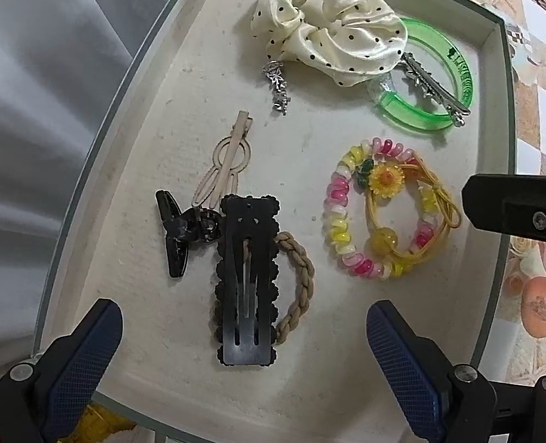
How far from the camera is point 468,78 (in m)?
0.177

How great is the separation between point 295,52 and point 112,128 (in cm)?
10.3

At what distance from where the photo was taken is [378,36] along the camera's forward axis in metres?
0.158

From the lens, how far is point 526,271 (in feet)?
0.579

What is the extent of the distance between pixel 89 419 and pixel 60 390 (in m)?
0.724

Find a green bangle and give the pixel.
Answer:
(466, 74)

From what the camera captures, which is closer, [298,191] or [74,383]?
[74,383]

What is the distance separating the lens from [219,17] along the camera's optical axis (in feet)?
0.625

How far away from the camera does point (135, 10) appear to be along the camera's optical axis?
1.463ft

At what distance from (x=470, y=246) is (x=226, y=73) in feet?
0.577

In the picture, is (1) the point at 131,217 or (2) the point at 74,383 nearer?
(2) the point at 74,383

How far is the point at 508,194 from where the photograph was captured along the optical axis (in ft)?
0.287

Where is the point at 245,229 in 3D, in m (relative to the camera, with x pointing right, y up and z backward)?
(-0.013, -0.004, -0.158)

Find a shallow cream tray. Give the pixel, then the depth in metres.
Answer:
[507, 101], 0.159 metres

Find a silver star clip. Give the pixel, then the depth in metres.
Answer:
(436, 85), 0.170 metres

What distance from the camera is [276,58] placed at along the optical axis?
17.6 centimetres

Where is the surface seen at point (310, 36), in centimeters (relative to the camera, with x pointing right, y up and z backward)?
(2.2, 10.1, -16.4)

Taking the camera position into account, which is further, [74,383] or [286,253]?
[286,253]

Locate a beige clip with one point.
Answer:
(224,161)

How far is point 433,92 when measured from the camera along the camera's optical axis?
6.80 inches

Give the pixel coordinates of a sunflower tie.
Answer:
(386, 180)

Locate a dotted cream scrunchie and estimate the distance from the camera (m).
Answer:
(327, 8), 0.155 m

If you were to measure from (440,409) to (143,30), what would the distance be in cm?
64.1
